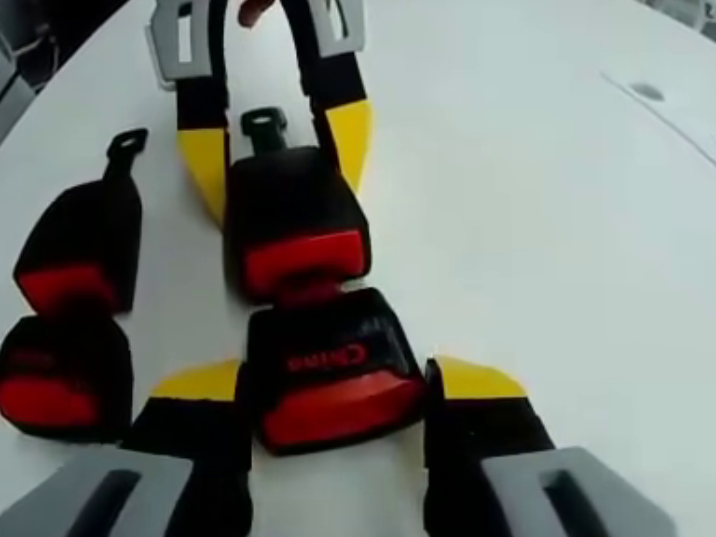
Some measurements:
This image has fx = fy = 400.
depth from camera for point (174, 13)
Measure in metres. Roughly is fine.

0.12 m

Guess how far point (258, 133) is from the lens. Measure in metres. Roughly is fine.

0.22 m

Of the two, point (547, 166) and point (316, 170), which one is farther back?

point (547, 166)

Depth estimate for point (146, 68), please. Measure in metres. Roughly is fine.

0.33 m

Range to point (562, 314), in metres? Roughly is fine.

0.15 m

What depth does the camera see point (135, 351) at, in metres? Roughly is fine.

0.14 m

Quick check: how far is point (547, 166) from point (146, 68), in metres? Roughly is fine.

0.39 m

